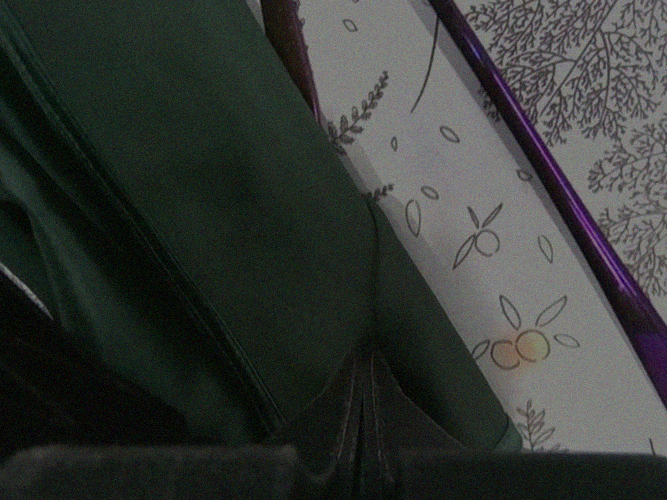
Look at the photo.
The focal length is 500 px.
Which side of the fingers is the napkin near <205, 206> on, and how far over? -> left by 1.8 inches
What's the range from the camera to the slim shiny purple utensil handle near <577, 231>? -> 4.8 inches
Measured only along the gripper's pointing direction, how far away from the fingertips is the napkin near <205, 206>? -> 1.3 inches
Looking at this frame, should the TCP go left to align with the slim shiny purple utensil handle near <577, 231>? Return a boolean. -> false
